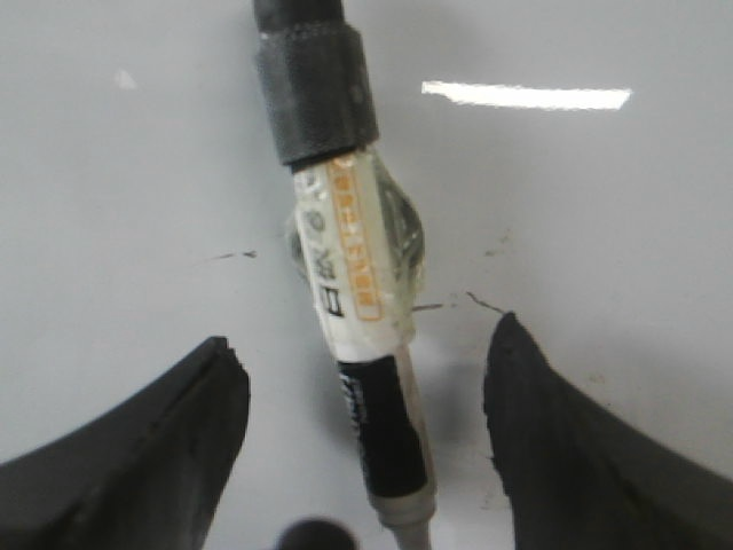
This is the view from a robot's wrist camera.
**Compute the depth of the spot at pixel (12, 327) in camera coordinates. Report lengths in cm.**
13.7 cm

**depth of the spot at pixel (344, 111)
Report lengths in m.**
0.100 m

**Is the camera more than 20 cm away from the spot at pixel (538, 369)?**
no

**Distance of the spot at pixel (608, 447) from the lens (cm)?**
7.8 cm

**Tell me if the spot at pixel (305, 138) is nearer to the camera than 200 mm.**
yes

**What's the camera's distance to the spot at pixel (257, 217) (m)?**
0.130 m

